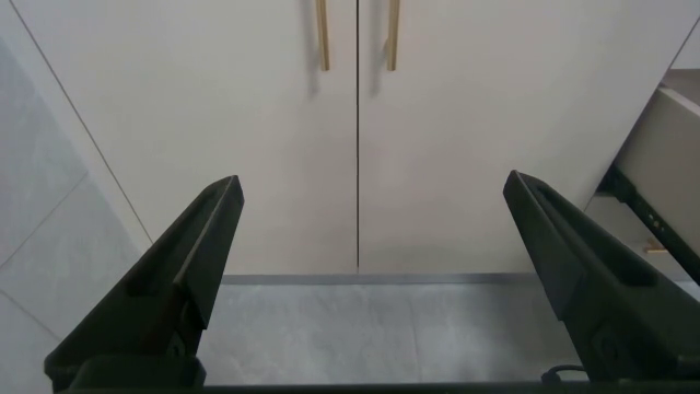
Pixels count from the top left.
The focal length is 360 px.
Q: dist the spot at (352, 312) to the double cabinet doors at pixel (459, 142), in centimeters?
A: 42.6 centimeters
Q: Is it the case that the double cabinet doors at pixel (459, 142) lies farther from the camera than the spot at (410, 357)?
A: No
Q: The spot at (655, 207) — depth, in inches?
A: 20.7 inches
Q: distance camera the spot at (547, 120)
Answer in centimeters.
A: 47.1 centimeters
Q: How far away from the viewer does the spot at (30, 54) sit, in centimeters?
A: 42.5 centimeters
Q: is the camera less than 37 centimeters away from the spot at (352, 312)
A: No
